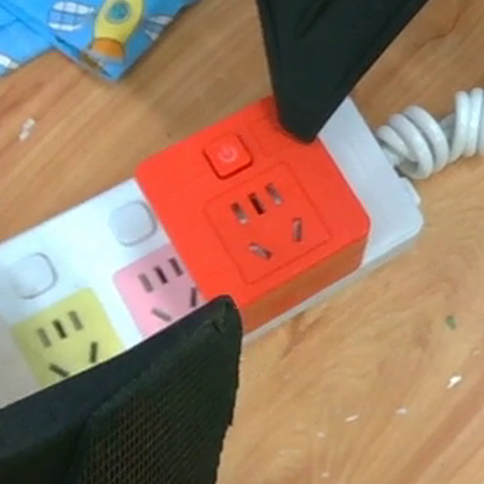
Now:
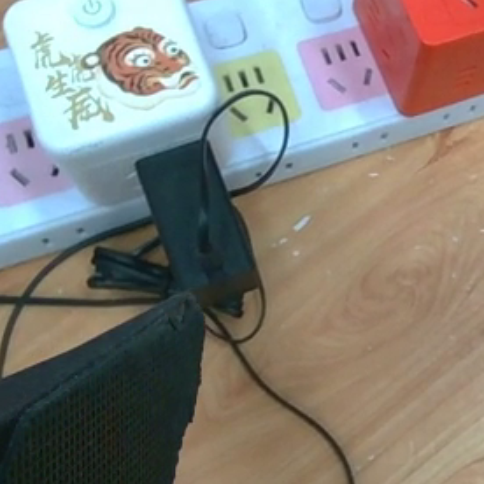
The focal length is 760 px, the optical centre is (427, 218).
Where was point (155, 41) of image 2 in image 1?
out of view
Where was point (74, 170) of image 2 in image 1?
out of view
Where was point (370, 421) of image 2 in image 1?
out of view
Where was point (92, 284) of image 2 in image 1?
out of view
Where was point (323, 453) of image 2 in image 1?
out of view
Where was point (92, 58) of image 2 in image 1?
out of view
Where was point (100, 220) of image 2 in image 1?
out of view
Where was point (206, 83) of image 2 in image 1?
out of view
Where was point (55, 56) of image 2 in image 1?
out of view
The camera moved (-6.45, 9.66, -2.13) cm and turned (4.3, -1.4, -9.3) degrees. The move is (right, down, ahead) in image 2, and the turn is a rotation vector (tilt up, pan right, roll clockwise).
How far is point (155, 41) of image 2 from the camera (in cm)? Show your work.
Same point in image 1: out of view, so can't triangulate
Depth by eye ≈ 24.1 cm
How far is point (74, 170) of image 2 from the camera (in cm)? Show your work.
Same point in image 1: out of view, so can't triangulate
Depth by eye ≈ 24.2 cm
